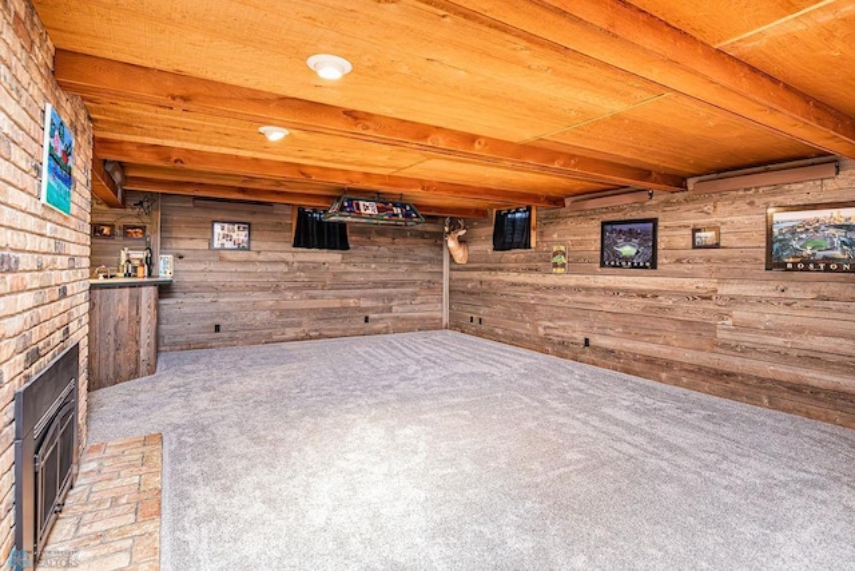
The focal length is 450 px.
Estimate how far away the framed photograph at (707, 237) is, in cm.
472.7
